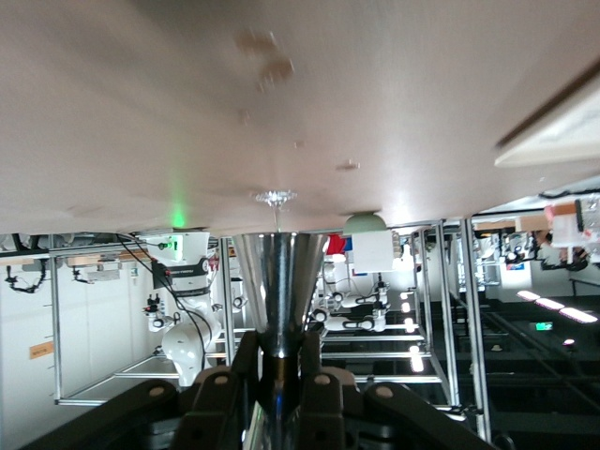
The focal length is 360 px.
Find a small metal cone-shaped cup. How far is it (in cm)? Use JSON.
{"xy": [279, 262], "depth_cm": 14.0}
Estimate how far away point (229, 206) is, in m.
0.670
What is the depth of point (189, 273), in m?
1.128
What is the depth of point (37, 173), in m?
0.321
